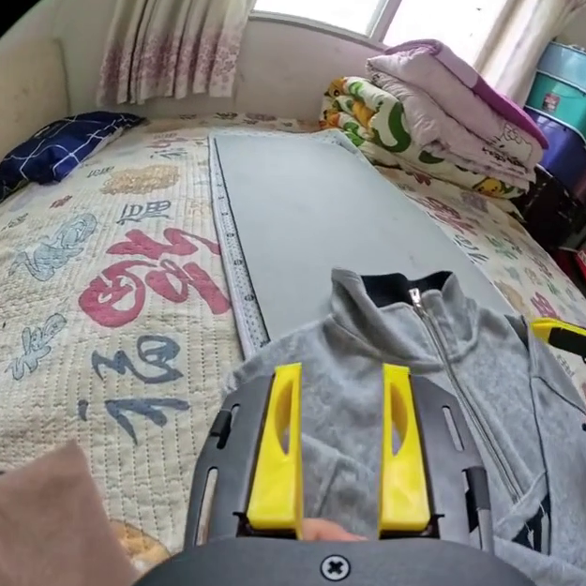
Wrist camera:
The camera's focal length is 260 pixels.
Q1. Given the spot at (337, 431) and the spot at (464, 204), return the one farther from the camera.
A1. the spot at (464, 204)

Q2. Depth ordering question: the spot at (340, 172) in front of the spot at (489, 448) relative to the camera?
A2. no

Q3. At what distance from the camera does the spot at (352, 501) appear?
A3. 18.3 cm

